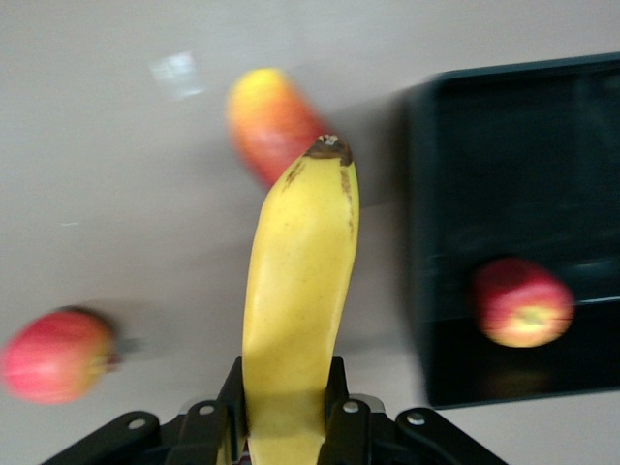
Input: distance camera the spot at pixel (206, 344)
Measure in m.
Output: 0.377
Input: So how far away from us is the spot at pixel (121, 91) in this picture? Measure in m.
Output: 0.287
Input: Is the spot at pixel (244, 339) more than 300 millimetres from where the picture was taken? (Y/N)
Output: N.
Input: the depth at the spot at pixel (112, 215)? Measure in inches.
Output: 12.8
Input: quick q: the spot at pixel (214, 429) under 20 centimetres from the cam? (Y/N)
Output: Y.
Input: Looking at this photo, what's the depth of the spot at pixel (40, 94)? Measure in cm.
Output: 28.6
